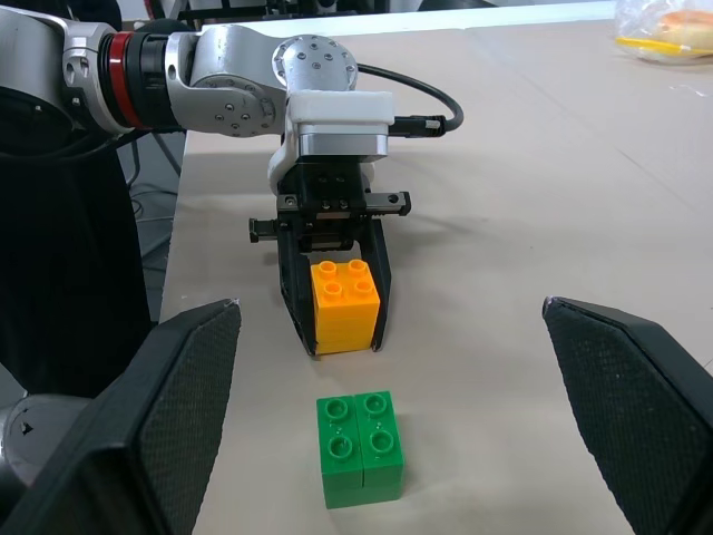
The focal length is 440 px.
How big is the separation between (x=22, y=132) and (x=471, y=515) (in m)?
0.325

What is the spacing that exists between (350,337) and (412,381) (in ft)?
0.125

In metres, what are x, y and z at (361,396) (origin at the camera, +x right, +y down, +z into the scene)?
(0.005, 0.054, 0.184)

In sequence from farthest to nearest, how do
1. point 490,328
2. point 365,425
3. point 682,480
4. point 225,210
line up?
1. point 225,210
2. point 490,328
3. point 365,425
4. point 682,480

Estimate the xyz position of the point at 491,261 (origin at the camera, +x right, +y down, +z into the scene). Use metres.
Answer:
(0.091, -0.003, 0.282)

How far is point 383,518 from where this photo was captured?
17.5 centimetres

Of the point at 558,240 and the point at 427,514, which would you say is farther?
the point at 558,240

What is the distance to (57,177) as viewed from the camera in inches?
23.87

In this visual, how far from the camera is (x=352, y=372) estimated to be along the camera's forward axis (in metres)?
0.224

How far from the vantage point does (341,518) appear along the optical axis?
175 mm

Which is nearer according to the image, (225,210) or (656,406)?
(656,406)

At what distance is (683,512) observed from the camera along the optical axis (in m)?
0.062

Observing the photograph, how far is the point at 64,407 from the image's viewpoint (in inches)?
13.96

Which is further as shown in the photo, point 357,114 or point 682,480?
point 357,114

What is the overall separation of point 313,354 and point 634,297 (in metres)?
0.190

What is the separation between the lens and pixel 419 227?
0.308 m

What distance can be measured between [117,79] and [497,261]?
0.261 m

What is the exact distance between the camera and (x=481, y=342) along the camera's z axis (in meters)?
0.235

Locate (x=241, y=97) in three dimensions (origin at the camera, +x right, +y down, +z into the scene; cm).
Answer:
(-6.7, -10.3, 26.7)

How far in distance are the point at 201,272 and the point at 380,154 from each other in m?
0.146

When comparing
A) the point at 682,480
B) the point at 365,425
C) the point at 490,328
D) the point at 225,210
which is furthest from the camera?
the point at 225,210

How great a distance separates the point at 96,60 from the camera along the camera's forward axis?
0.858 ft

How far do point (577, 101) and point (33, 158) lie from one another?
1.642ft
